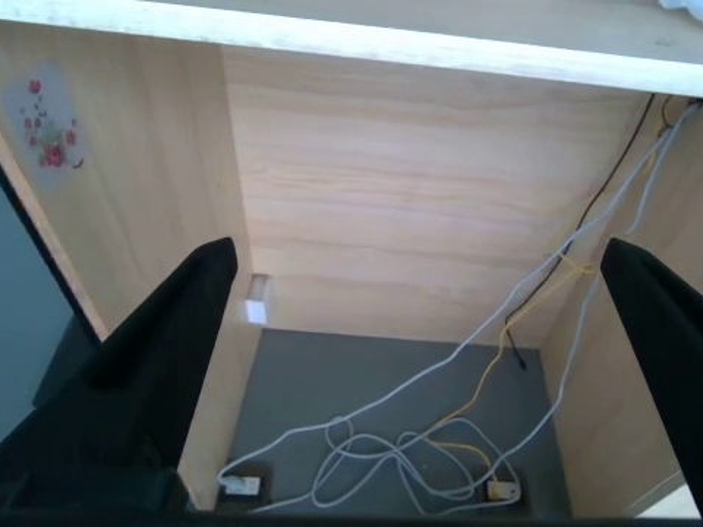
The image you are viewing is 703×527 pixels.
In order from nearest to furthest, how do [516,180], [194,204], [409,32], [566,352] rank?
[409,32]
[194,204]
[516,180]
[566,352]

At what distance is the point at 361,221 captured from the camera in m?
1.056

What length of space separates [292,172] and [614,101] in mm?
606

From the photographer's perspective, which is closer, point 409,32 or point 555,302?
point 409,32

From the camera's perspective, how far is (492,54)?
226 millimetres

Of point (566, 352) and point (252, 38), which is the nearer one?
point (252, 38)

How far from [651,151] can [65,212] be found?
2.943ft

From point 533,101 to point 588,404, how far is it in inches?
25.88

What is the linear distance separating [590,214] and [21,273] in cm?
148.4

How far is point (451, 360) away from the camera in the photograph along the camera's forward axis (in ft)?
4.207

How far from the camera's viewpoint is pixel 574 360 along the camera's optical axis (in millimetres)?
1100

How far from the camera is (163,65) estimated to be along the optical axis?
631mm

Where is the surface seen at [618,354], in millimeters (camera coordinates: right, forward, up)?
(534, 926, -183)

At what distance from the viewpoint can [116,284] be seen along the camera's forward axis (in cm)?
58.2

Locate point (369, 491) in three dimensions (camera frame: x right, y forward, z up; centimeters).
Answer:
(4.4, 107.9, -51.2)

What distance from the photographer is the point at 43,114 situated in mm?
434

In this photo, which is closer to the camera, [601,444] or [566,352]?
[601,444]

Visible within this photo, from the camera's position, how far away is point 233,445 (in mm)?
1138

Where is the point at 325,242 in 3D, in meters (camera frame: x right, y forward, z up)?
(-0.054, 1.106, 0.046)

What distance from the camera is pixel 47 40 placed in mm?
431

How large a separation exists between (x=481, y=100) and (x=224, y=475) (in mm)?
941

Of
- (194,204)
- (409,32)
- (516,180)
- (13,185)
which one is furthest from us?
(516,180)

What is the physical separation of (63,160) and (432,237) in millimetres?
753
